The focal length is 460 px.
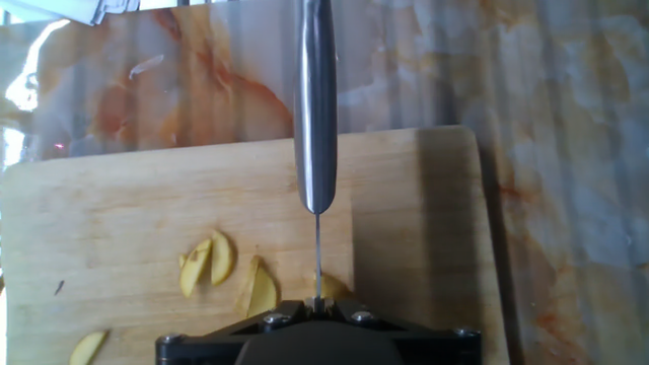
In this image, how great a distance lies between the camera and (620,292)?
32.0 centimetres

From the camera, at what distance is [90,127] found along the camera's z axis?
1.137ft

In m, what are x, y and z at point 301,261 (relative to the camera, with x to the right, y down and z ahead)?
(-0.018, 0.056, 0.310)

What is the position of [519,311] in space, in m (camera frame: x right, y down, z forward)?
(0.133, 0.092, 0.319)

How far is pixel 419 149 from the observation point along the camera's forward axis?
32.2cm

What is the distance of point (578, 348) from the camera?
0.313 meters

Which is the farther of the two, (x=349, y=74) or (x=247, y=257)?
(x=349, y=74)

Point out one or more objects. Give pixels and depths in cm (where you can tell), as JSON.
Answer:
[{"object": "knife", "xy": [315, 101]}, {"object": "potatoes", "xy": [221, 260], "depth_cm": 30.6}, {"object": "cutting board", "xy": [101, 223], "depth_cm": 31.6}]

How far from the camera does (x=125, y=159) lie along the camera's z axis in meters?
0.323

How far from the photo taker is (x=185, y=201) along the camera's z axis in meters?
0.317

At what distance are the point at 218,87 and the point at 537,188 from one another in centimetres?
24.8

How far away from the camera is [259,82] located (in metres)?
0.351

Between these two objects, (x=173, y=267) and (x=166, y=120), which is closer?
(x=173, y=267)

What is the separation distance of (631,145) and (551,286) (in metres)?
0.121

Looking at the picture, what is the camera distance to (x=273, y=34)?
35.7 centimetres

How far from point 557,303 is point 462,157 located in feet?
0.394

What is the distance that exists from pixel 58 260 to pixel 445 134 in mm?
280

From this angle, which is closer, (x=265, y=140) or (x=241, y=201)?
(x=241, y=201)
